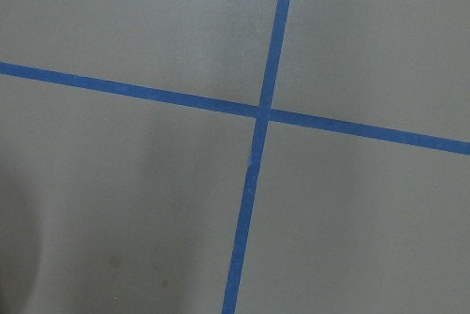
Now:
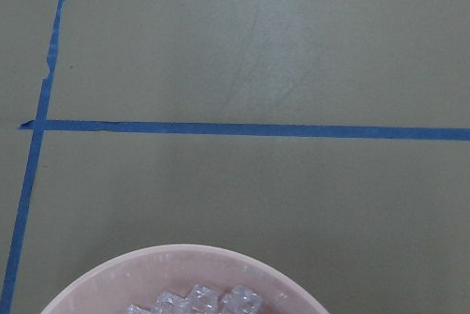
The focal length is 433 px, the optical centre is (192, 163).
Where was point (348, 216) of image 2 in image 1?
[78, 164]
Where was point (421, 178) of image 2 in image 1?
[152, 138]
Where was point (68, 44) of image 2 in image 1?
out of view
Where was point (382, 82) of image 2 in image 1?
[142, 40]
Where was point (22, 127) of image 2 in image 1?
out of view
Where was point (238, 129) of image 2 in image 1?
out of view
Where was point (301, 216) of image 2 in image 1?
[36, 158]
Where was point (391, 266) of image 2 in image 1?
[104, 213]
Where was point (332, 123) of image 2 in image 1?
[86, 74]
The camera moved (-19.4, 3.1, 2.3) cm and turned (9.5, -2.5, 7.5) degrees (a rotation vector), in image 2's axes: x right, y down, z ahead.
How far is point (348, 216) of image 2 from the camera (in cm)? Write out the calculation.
Match in image 1: (78, 164)
Lens distortion: small
Without the rotation = (78, 164) rotated by (-9.5, 2.5, -7.5) degrees = (102, 250)
Parallax in x = 102 − 348 = -246 px
Pixels from centre = 102 − 192 = -90 px
Depth = (focal length × move right − pixels from centre × move ahead) ÷ parallax = (433 × (-19.4) − (-90) × 2.3) ÷ (-246) = (-8400.2 − (-207)) ÷ (-246) = -8193.2 ÷ (-246) = 33.3 cm
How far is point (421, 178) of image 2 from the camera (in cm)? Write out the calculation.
Match in image 1: (152, 138)
Lens distortion: small
Without the rotation = (152, 138) rotated by (-9.5, 2.5, -7.5) degrees = (173, 214)
Parallax in x = 173 − 421 = -248 px
Pixels from centre = 173 − 192 = -19 px
Depth = (focal length × move right − pixels from centre × move ahead) ÷ parallax = (433 × (-19.4) − (-19) × 2.3) ÷ (-248) = (-8400.2 − (-43.7)) ÷ (-248) = -8356.5 ÷ (-248) = 33.7 cm
